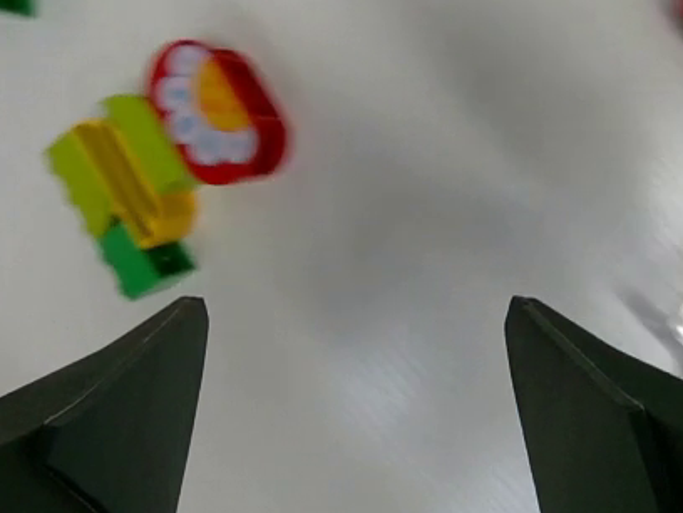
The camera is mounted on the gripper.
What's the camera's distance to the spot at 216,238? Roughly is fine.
Roughly 31 cm.
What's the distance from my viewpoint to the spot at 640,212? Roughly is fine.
Roughly 25 cm.
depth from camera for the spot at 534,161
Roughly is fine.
Roughly 26 cm.
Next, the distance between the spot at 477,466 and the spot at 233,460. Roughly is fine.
Roughly 12 cm.
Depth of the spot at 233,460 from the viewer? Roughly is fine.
Roughly 32 cm.
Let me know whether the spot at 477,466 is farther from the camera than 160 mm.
Yes.
